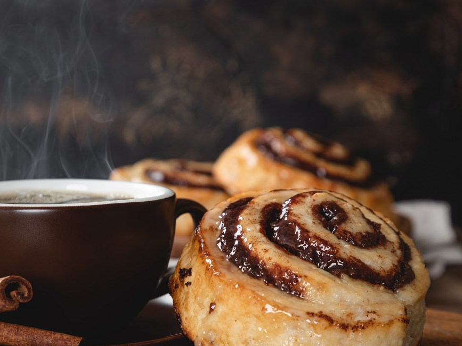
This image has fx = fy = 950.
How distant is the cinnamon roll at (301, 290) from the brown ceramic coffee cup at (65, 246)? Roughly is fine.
10cm.
